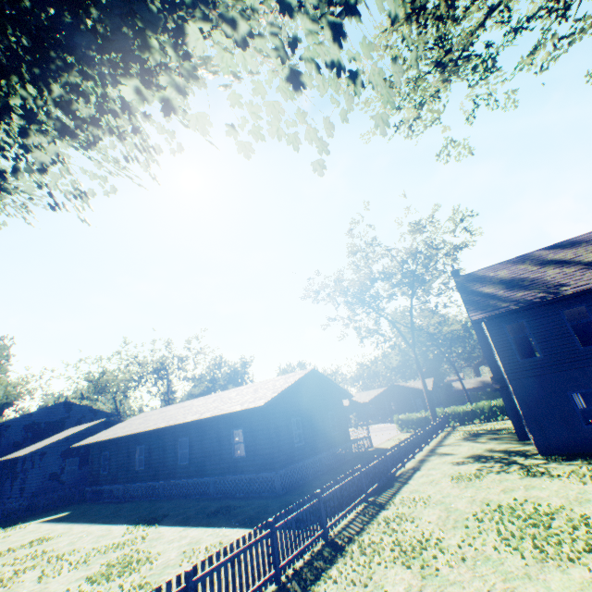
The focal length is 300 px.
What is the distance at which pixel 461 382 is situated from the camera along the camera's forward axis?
5109 centimetres

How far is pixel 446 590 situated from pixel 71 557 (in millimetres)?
13822

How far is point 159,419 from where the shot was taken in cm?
2309

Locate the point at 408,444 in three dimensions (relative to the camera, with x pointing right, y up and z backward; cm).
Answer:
(716, -946, -1886)

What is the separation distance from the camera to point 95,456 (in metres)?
25.5

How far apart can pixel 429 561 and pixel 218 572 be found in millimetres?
4776

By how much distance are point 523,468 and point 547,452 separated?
2671 mm

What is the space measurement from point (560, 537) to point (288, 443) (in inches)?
505

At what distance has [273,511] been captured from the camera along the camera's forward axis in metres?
12.9

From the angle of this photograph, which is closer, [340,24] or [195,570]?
[195,570]

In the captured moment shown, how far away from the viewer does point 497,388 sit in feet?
63.6

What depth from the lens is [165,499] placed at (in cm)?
1973

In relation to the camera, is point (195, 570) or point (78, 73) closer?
point (195, 570)

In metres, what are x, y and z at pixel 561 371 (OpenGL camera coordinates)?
(12.88, -3.66, -14.38)

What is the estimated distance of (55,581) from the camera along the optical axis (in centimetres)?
952

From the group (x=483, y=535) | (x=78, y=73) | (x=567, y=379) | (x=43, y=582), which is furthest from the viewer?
(x=567, y=379)

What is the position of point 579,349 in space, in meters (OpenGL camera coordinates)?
(13.62, -2.55, -14.22)

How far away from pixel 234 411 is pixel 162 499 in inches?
384

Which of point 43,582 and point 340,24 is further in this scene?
point 43,582

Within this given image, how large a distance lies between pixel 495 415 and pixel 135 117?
3881 centimetres

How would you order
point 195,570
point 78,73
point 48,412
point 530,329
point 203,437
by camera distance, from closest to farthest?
point 195,570 < point 78,73 < point 530,329 < point 203,437 < point 48,412

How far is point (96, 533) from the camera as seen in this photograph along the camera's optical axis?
47.4 ft

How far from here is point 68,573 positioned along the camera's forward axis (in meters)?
9.95
